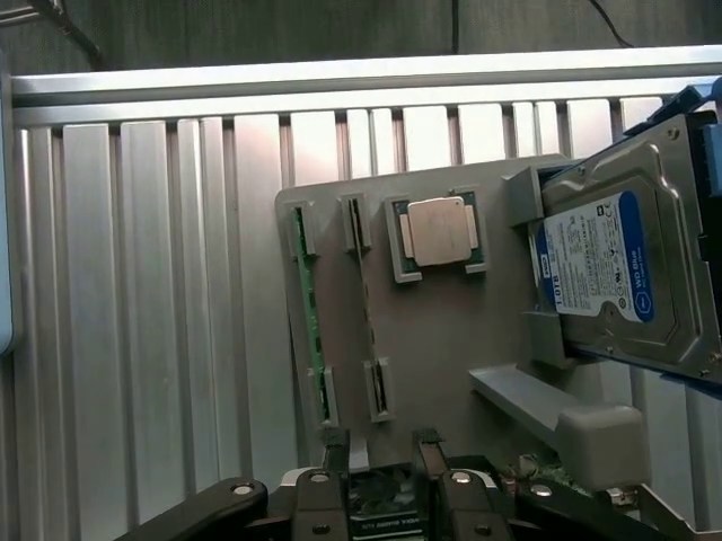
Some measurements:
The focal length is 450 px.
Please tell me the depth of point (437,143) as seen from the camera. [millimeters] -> 317
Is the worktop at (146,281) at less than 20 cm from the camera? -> Nope
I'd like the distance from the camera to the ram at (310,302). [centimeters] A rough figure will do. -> 29
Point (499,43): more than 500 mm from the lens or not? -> Yep
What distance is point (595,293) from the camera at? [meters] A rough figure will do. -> 0.23
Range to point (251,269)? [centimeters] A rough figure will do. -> 31
